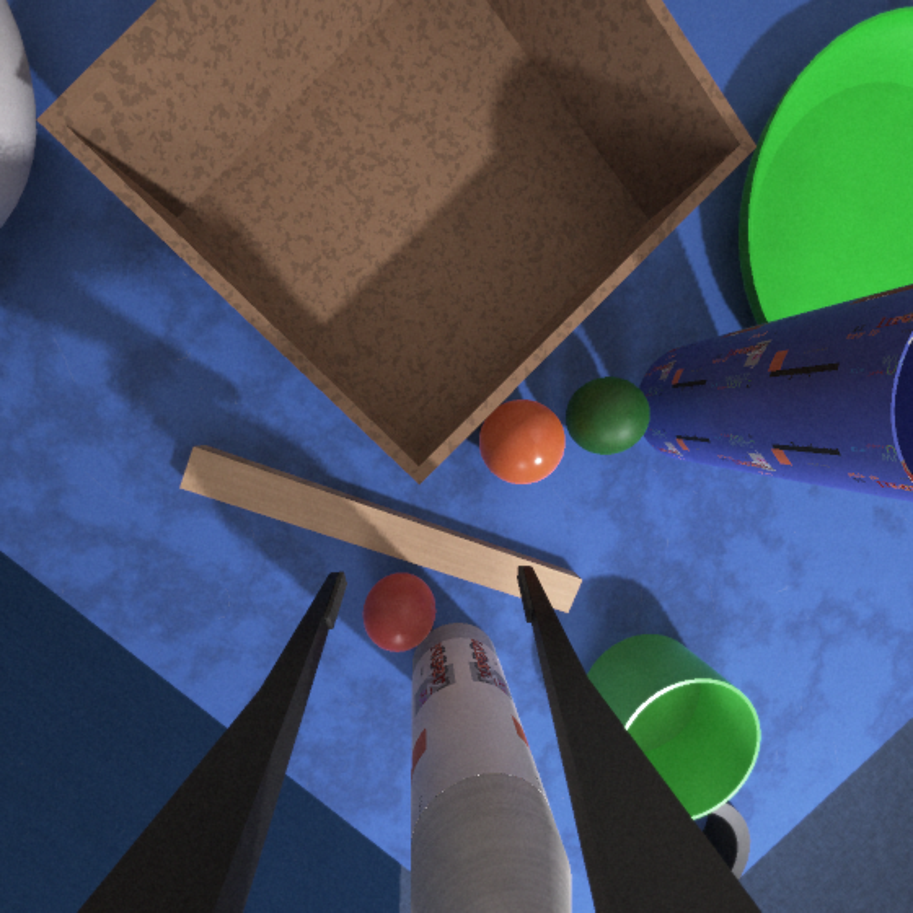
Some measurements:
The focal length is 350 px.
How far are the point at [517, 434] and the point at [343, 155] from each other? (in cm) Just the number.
16.6
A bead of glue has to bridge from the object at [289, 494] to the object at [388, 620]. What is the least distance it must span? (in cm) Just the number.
0.6
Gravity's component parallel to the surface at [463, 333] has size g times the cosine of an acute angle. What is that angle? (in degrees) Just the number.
90
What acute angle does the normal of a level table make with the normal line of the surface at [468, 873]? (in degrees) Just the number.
65
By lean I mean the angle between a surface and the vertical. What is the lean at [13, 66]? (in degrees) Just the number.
14
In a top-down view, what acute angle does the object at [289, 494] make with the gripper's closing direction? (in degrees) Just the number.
23
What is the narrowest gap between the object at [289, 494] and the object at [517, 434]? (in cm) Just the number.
4.3
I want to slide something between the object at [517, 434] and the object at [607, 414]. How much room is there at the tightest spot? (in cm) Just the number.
0.7
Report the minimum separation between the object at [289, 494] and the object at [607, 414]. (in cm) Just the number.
7.4
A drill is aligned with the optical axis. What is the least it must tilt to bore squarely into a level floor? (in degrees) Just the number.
10
